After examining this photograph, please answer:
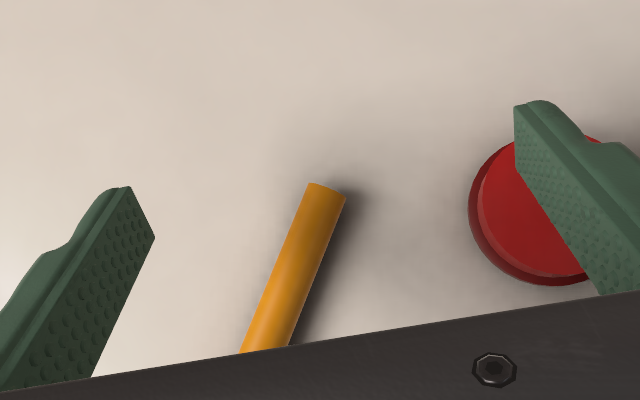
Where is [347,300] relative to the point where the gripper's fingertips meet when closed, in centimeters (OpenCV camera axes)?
(1.0, 4.5, 4.5)

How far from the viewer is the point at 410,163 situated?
205 mm

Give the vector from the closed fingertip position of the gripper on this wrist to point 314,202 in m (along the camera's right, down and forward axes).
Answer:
(-0.002, 0.008, 0.039)

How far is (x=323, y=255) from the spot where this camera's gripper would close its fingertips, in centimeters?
5.0

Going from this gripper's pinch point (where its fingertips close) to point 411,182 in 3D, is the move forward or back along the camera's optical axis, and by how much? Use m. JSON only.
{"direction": "forward", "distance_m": 0.050}

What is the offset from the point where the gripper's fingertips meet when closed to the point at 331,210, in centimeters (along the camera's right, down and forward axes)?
(0.4, 1.1, 3.9)

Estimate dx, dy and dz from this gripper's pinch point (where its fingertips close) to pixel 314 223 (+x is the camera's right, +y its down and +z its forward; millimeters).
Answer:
(-2, 16, 37)

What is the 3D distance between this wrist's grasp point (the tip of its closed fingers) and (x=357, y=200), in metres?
0.055

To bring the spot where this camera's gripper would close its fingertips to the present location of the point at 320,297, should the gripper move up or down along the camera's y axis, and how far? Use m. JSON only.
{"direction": "down", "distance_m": 0.044}

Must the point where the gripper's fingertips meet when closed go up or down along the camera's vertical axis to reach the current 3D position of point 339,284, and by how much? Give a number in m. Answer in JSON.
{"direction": "down", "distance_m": 0.039}

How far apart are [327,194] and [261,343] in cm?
5.8

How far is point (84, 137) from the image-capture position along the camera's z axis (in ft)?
0.757

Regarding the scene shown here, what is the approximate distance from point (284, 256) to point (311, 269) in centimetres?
1.1

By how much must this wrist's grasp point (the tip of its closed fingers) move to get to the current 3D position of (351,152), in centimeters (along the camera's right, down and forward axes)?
(1.3, -1.2, 5.7)

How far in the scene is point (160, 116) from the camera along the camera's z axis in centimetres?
22.7

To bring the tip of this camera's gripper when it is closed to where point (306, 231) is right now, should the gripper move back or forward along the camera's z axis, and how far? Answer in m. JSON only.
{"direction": "forward", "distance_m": 0.036}

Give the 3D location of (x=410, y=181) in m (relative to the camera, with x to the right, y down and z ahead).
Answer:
(0.035, -0.007, 0.203)

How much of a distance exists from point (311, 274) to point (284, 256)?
1.2cm

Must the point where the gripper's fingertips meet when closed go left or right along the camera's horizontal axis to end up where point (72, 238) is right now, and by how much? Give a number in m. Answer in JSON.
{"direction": "left", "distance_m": 0.064}

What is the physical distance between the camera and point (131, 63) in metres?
0.235
